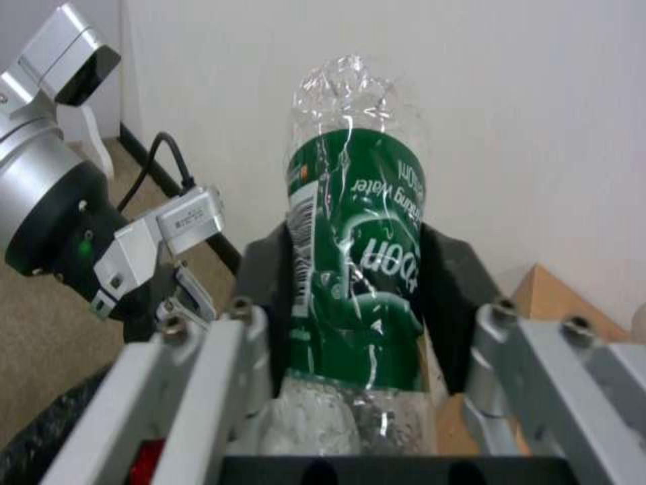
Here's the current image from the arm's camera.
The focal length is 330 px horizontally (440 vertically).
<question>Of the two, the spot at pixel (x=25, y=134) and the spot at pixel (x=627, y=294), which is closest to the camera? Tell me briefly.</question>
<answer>Closer: the spot at pixel (x=25, y=134)</answer>
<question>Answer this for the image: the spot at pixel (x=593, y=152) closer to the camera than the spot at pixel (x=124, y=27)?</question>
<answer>yes</answer>
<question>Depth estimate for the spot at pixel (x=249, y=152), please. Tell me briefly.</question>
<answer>Somewhere near 0.762 m.</answer>
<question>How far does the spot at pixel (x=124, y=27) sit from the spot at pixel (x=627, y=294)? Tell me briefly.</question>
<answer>1.192 m or so.</answer>
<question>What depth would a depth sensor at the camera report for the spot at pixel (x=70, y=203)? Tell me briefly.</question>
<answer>About 0.191 m.</answer>
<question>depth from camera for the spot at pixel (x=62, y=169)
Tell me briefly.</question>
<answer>0.192 m, roughly.</answer>
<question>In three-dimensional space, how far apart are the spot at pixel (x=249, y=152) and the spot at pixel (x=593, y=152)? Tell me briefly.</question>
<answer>Approximately 0.626 m.</answer>
